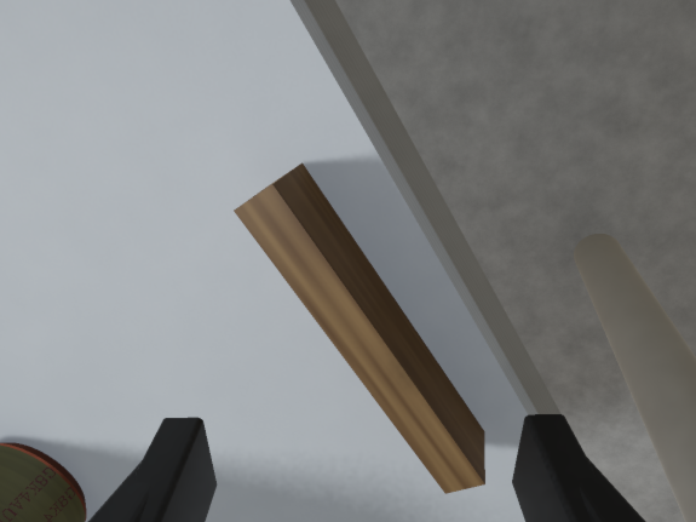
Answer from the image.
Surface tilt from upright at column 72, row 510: 0°
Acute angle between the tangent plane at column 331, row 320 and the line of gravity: 90°
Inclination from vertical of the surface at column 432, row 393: 0°
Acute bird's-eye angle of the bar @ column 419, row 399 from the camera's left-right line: 55°
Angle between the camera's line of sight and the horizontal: 60°
